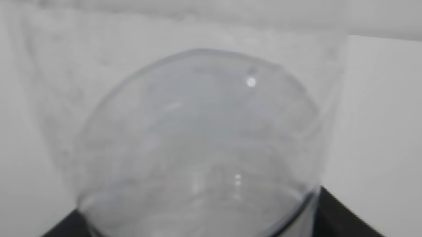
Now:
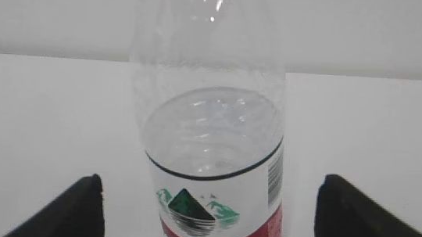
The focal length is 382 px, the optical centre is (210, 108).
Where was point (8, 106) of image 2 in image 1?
out of view
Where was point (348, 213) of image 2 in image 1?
on the gripper
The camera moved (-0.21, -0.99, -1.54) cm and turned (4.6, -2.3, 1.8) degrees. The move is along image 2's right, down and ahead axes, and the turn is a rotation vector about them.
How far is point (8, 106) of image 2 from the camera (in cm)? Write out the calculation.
Same point in image 1: out of view, so can't triangulate
Depth by eye ≈ 43.8 cm
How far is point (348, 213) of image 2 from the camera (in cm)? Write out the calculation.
Same point in image 1: it moves with the camera, so can't triangulate
Depth by eye ≈ 9.5 cm
